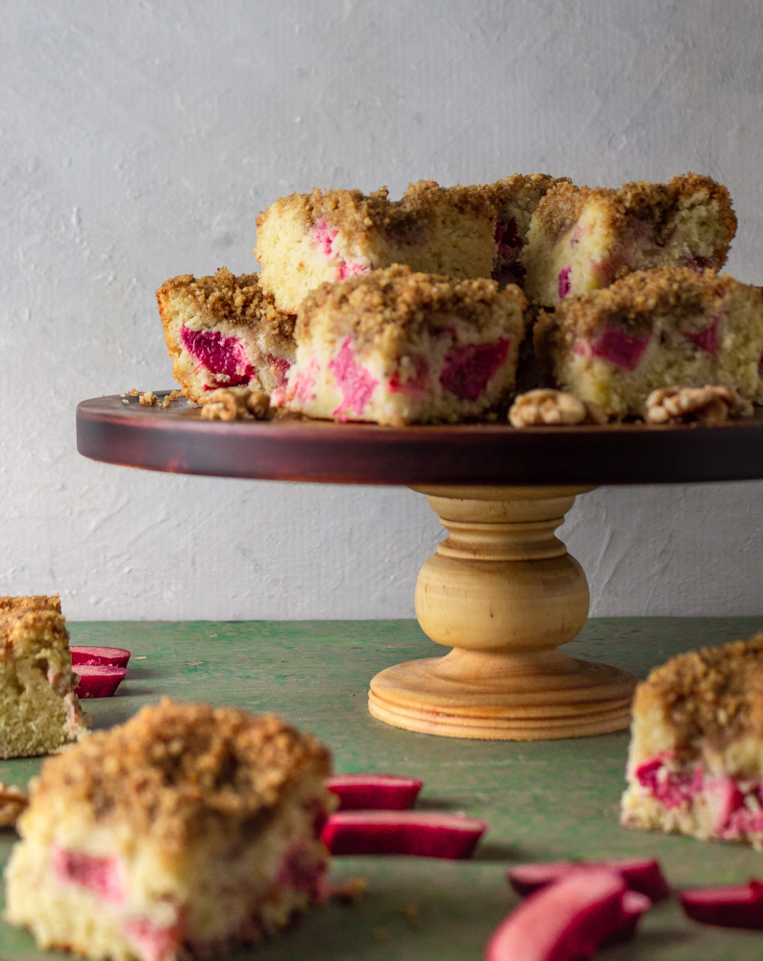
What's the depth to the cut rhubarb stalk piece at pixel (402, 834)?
About 57.1 centimetres from the camera.

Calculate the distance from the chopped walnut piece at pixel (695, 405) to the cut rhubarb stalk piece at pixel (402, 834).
That's roughly 16.0 centimetres.

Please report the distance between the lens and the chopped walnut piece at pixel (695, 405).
About 59.3 centimetres from the camera.

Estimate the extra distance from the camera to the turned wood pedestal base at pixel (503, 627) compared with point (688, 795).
11.0 centimetres farther.

